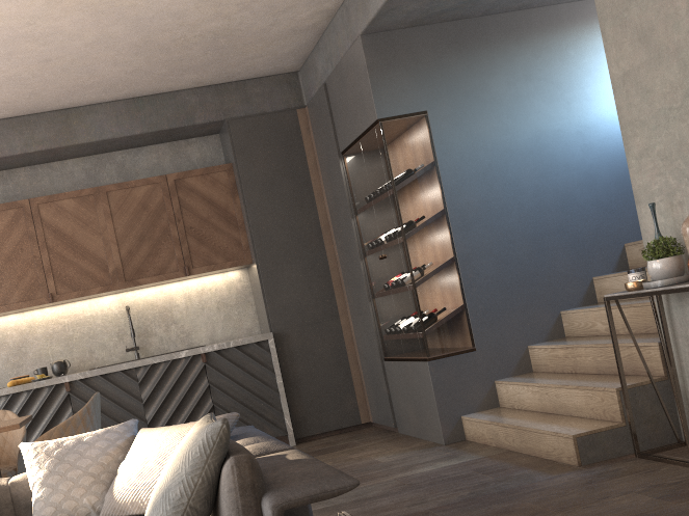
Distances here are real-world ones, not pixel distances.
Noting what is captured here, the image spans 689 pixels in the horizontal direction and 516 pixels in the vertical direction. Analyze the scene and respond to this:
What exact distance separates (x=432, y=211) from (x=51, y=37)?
268 cm

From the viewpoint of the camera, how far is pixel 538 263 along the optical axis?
20.8 feet

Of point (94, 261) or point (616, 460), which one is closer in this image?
point (616, 460)

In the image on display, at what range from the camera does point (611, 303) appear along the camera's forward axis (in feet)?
19.7

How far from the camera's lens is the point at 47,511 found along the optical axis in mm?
3515

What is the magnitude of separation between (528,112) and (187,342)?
342cm

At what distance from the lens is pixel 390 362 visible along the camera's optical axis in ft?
22.6

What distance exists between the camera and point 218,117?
766 centimetres

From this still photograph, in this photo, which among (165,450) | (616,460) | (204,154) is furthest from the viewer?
(204,154)

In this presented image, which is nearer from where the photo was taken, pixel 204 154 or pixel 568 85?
pixel 568 85

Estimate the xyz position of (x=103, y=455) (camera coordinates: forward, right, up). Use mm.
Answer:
(3693, -999, -817)

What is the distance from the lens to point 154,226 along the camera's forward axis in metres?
7.57

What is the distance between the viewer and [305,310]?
764 centimetres

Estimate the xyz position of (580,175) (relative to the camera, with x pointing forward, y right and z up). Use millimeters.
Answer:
(6478, 1599, 549)

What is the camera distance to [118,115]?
7.46 metres

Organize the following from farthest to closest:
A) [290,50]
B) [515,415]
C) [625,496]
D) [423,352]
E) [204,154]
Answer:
1. [204,154]
2. [290,50]
3. [423,352]
4. [515,415]
5. [625,496]

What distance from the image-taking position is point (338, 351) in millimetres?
7671

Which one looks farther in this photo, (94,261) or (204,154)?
(204,154)

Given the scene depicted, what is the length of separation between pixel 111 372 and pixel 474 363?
9.43 feet

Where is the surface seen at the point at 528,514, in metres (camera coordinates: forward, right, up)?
(3.89, 0.78, -1.09)

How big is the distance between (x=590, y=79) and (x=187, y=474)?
494 cm

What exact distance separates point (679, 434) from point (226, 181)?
431 cm

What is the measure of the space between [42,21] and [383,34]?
86.1 inches
